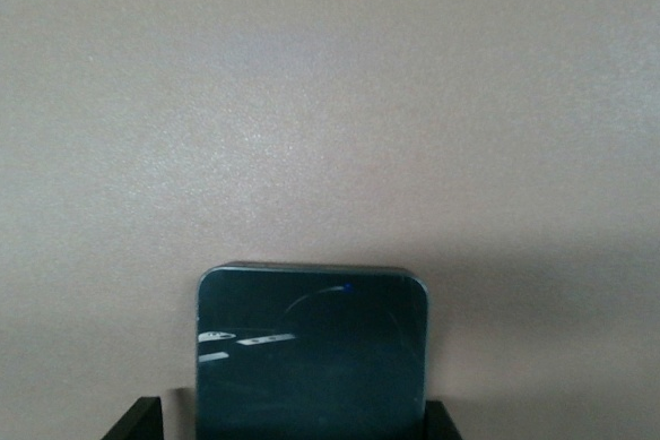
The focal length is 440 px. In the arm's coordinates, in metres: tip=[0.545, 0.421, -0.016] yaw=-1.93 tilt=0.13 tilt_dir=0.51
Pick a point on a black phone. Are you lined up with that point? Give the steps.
Black phone: pixel (310, 374)
Spot straight below the gripper: (295, 411)
Error right in the picture ≈ 0.009 m
Error up in the picture ≈ 0.022 m
Picture right, in the arm's axes = (cos(yaw), sin(yaw)) = (cos(-1.93), sin(-1.93)) = (-0.352, -0.936)
Picture up, in the arm's axes = (-sin(yaw), cos(yaw)) = (0.936, -0.352)
Move = error right · picture right + error up · picture up = 0.009 · (-0.352, -0.936) + 0.022 · (0.936, -0.352) = (0.017, -0.016) m
Goal = tip + move = (0.545, 0.421) + (0.017, -0.016) = (0.562, 0.405) m
Distance to move = √(0.017² + (-0.016)²) = 0.023 m
Lined up (within 0.02 m)? 0.023 ≥ 0.02, so no
